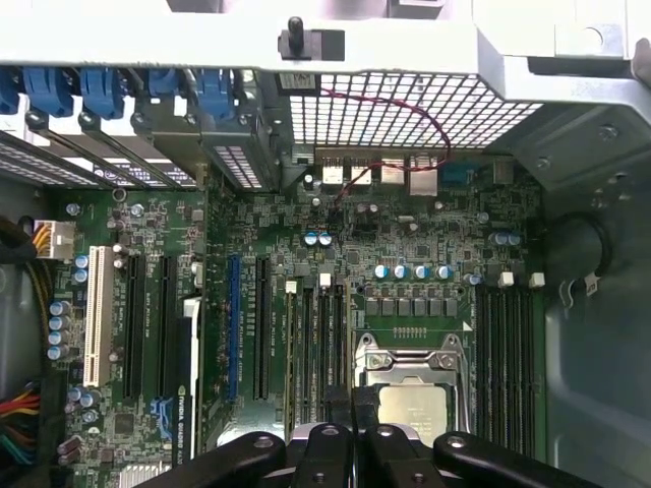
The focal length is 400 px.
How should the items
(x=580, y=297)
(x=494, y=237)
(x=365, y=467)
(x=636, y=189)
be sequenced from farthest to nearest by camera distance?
(x=494, y=237)
(x=580, y=297)
(x=636, y=189)
(x=365, y=467)

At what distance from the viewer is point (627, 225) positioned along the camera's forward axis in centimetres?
20.0

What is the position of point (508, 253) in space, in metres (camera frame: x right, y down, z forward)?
(0.123, 0.002, 0.269)

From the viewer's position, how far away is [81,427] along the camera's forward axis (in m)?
0.252

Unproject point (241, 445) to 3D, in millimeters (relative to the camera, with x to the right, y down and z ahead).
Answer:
(-21, 49, 100)

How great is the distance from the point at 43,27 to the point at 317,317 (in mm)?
196

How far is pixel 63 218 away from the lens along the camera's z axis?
261 mm

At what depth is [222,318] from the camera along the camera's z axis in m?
0.225

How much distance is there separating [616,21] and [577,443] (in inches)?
8.76

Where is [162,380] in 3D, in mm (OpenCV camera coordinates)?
(-103, 83, 254)

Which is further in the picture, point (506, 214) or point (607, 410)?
point (506, 214)

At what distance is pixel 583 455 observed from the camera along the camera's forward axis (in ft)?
0.757

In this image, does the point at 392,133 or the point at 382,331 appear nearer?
the point at 392,133

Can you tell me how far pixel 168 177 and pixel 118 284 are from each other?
80 mm

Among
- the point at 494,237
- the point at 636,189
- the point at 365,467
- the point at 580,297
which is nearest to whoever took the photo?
the point at 365,467

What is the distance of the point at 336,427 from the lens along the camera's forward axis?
11.7cm

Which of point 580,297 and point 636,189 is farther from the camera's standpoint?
point 580,297

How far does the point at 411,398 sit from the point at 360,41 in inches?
8.27

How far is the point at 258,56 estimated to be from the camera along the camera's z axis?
0.117m

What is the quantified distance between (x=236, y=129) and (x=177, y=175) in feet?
0.284

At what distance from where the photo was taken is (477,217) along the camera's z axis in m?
0.270

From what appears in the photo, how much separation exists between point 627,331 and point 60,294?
1.073ft

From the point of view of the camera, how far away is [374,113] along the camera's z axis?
18.3cm
